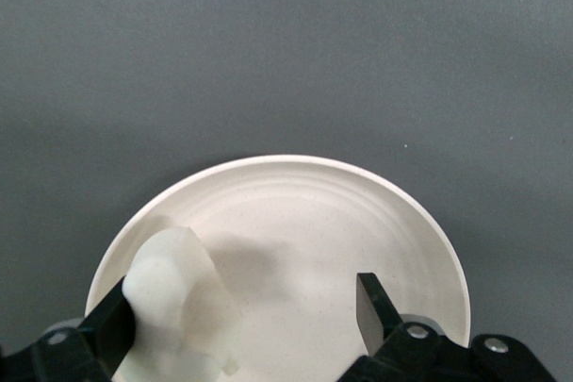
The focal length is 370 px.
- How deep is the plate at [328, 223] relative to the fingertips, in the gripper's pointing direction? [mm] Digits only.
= 34
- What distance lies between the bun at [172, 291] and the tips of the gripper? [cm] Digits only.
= 4.3
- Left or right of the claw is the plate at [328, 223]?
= right
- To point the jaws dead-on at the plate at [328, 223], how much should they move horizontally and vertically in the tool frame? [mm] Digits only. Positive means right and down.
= (39, -25)
